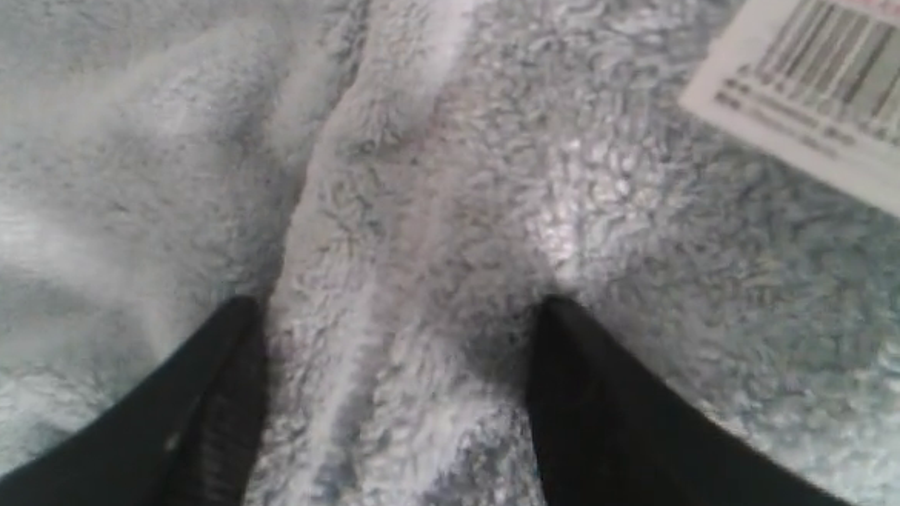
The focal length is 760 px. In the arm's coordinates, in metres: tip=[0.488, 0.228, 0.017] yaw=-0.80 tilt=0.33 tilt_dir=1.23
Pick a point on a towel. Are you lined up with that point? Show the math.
Towel: pixel (351, 66)
Where the gripper would land: (401, 353)
Offset right in the image ≈ -0.012 m
Offset up in the image ≈ 0.046 m
Image right, in the arm's axes = (cos(yaw), sin(yaw)) = (cos(-0.80), sin(-0.80)) = (0.697, -0.717)
Image up, in the arm's axes = (-sin(yaw), cos(yaw)) = (0.717, 0.697)
Move = offset right × image right + offset up × image up = -0.012 × (0.697, -0.717) + 0.046 × (0.717, 0.697) = (0.025, 0.041) m
New position = tip + move = (0.488, 0.228) + (0.025, 0.041) = (0.513, 0.269) m
Distance to move = √(0.025² + 0.041²) = 0.048 m
Lined up (within 0.02 m)? 0.048 ≥ 0.02, so no
